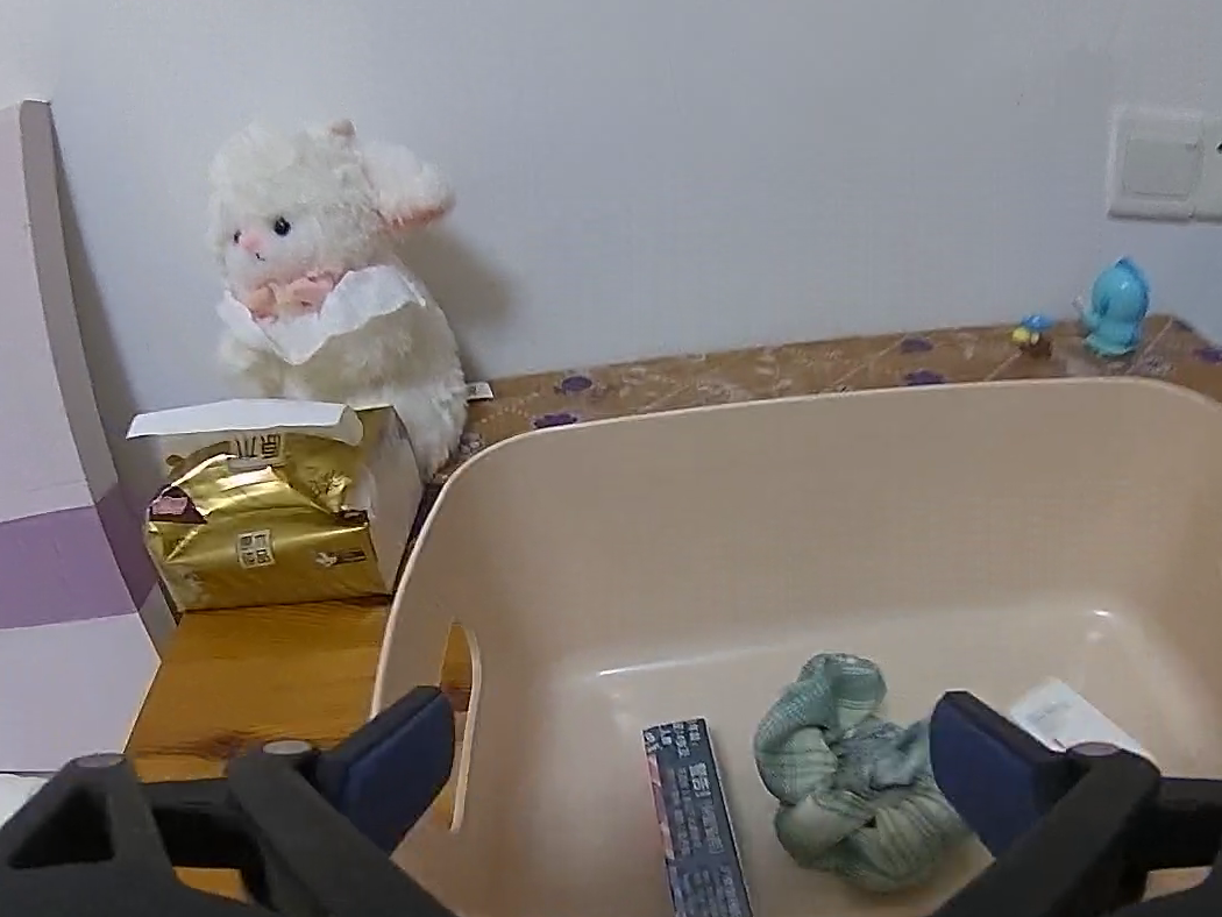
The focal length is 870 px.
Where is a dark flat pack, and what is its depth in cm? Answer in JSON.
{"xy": [703, 822], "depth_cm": 28.3}
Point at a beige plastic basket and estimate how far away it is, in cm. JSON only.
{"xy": [926, 456], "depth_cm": 33.8}
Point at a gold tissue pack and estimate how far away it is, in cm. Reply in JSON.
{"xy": [264, 513], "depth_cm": 41.4}
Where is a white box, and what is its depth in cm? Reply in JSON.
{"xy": [1065, 718], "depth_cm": 31.3}
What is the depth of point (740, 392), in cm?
58.8
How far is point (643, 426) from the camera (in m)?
0.323
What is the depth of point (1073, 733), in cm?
30.6
